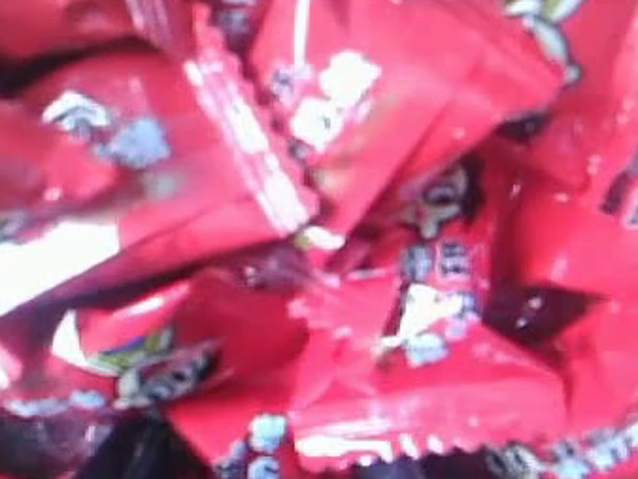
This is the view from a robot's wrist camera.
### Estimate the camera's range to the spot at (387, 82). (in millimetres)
88mm.

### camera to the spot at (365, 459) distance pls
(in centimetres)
It's roughly 10.9cm from the lens.

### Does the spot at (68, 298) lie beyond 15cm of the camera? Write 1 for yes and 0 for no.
0

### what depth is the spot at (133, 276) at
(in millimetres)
About 97mm.

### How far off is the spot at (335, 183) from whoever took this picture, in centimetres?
Maybe 9.2cm.

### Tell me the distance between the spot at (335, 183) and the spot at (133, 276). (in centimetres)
Approximately 2.4cm.

